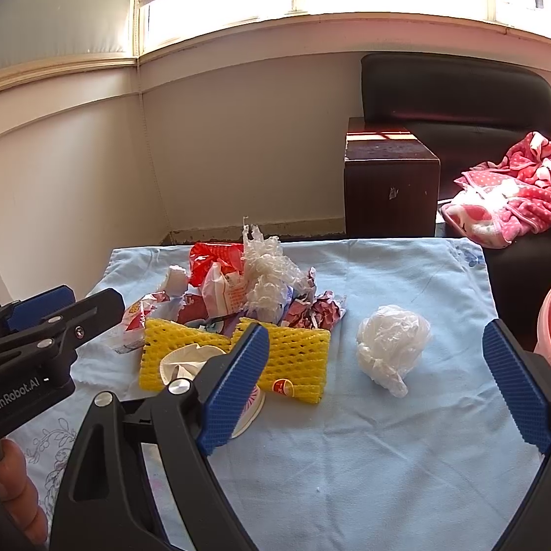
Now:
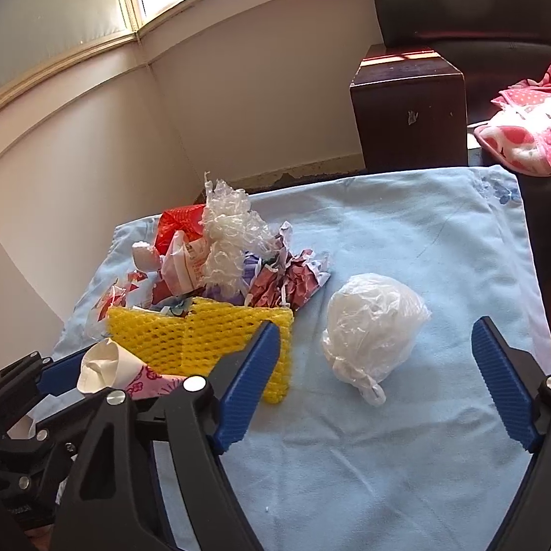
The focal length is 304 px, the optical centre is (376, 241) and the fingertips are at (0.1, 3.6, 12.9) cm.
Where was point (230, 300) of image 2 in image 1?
[272, 322]
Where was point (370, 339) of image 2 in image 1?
[401, 345]
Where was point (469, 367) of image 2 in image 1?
[460, 372]
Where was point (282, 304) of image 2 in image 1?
[315, 329]
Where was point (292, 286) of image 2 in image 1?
[321, 317]
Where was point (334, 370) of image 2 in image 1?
[374, 369]
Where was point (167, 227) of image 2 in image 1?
[203, 258]
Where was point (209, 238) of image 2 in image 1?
[254, 271]
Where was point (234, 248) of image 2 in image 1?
[279, 282]
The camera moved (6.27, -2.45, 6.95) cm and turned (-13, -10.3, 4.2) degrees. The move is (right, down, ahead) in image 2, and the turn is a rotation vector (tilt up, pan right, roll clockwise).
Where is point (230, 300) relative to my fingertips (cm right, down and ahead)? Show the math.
Match in image 1: (272, 322)
Lens distortion: large, but it mostly cancels out here
Corrected for the turn = (272, 322) rotated by (13, 10.3, -4.2) degrees = (336, 254)
Disparity in x = 336 - 230 = 106 px
Pixels from centre = 336 - 376 = -40 px
Depth = (focal length * move right - pixels from centre * move ahead) / disparity = (304 * 6.27 - (-40) * 6.95) / 106 = (1906.08 - (-278)) / 106 = 2184.08 / 106 = 20.6 cm
Right of the camera: about -10.9 cm
Down from the camera: about 4.5 cm
From the fingertips = (right, down, depth) - fingertips = (-10.9, 4.5, 20.6) - (0.1, 3.6, 12.9) = (-11.0, 0.9, 7.7) cm
Between the fingers? no
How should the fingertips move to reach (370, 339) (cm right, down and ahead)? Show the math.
Match in image 1: (401, 345)
Lens distortion: small
Corrected for the turn = (401, 345) rotated by (13, 10.3, -4.2) degrees = (460, 270)
Disparity in x = 460 - 370 = 90 px
Pixels from centre = 460 - 376 = 84 px
Depth = (focal length * move right - pixels from centre * move ahead) / disparity = (304 * 6.27 - 84 * 6.95) / 90 = (1906.08 - 583.8) / 90 = 1322.28 / 90 = 14.7 cm
Right of the camera: about -0.3 cm
Down from the camera: about 5.0 cm
From the fingertips = (right, down, depth) - fingertips = (-0.3, 5.0, 14.7) - (0.1, 3.6, 12.9) = (-0.4, 1.4, 1.8) cm
Between the fingers? maybe
